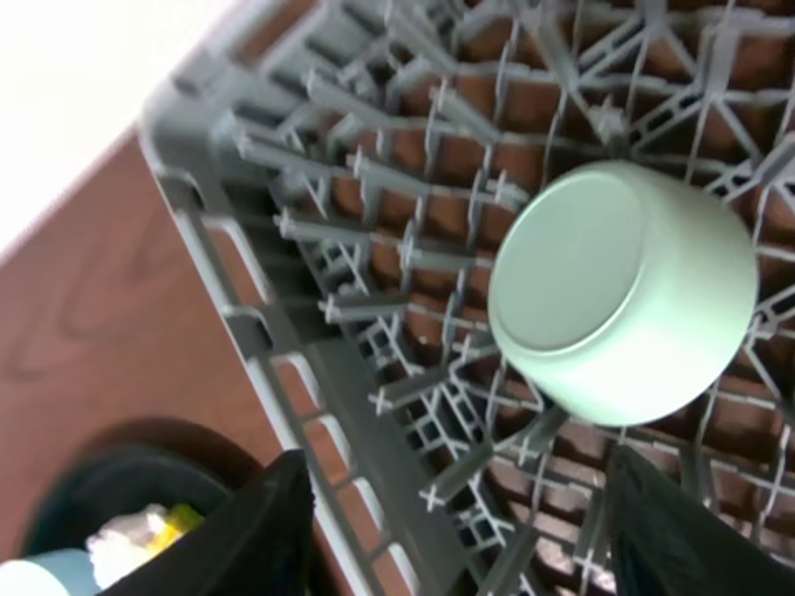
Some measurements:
1. Compute the x-y correction (gripper frame, no approach) needed to point the gripper at the grey rack near (424, 80). (Unit: centimeters) Digits only. Count right and up as positive.
[-2, 5]
